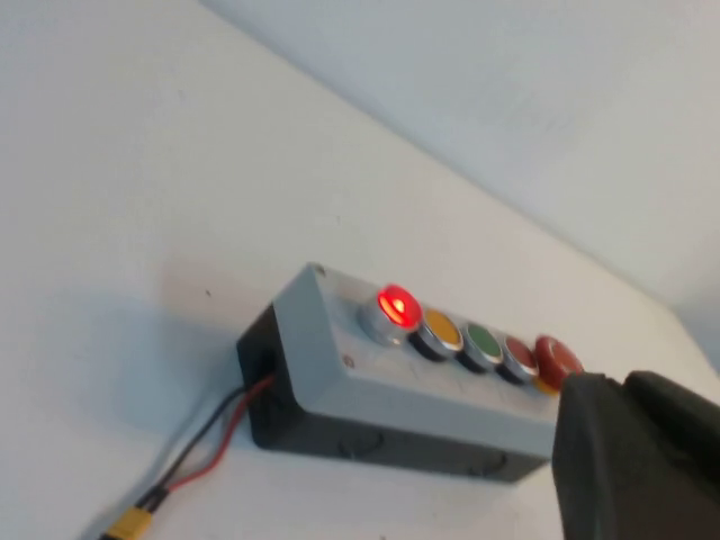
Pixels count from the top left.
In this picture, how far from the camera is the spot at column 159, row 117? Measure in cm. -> 49.9 centimeters
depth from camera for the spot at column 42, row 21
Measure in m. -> 0.492 meters
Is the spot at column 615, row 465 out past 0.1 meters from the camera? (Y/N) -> N
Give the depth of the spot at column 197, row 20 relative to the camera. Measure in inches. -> 27.0 inches
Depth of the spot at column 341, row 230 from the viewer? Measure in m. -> 0.551 meters
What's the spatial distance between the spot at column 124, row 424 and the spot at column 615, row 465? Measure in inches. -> 9.7 inches
